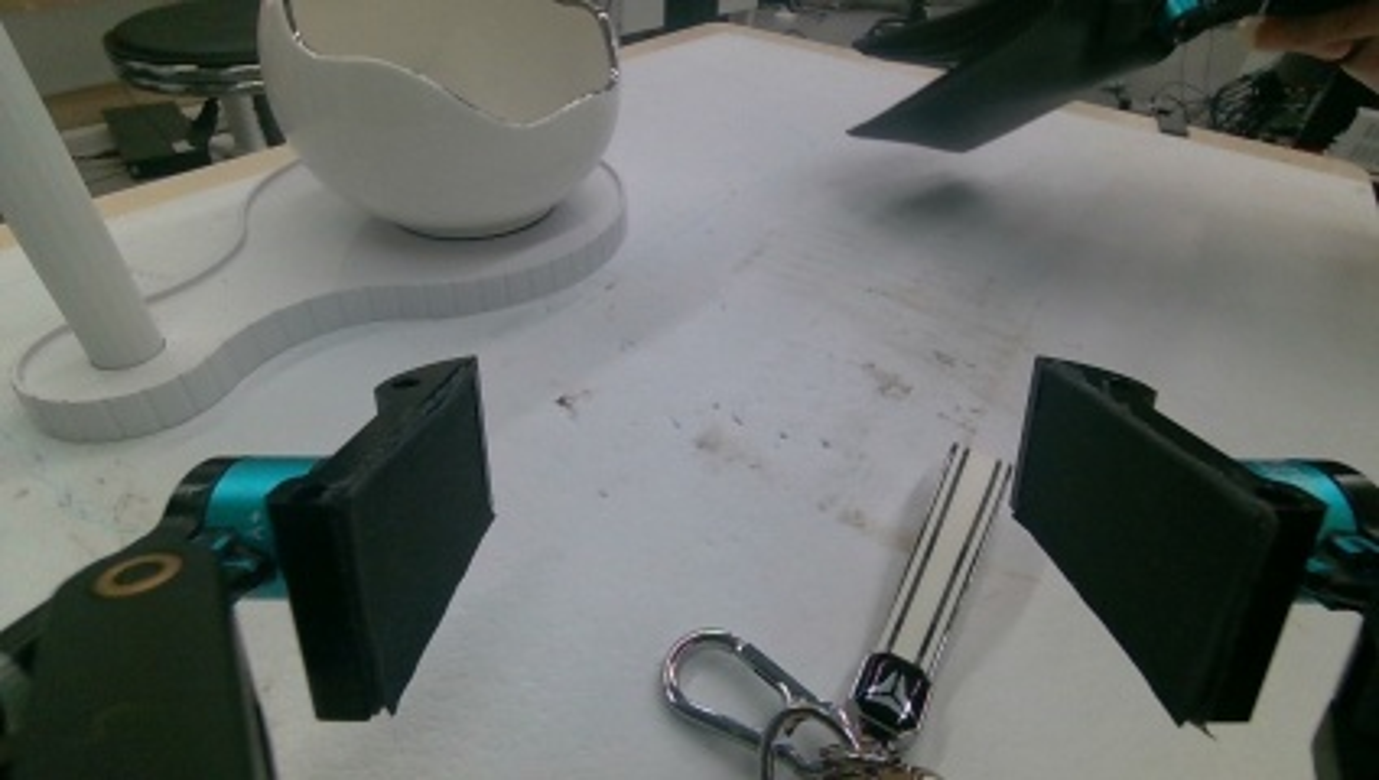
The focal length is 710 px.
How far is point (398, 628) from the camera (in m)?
0.077
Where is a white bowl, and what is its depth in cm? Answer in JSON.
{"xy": [443, 99], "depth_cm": 23.1}
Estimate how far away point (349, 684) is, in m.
0.072
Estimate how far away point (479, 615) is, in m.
0.175
